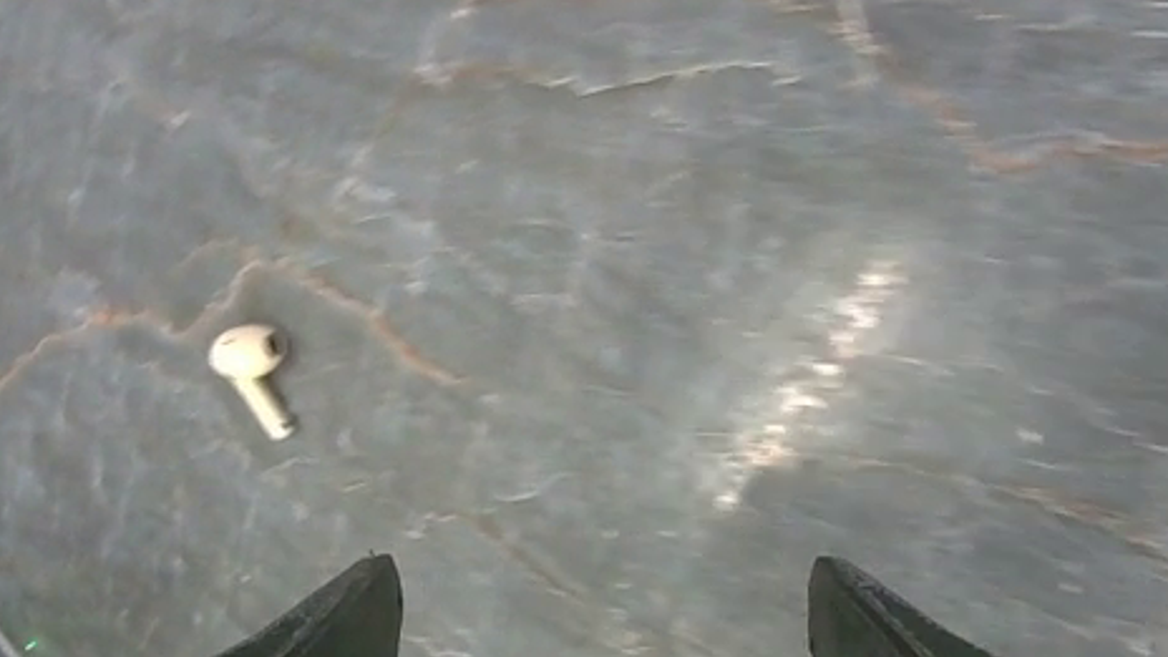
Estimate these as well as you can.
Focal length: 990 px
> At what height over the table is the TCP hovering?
The tips are 6.8 cm up.
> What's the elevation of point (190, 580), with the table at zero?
It's 0.0 cm up.
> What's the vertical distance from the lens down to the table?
It's 19.8 cm up.
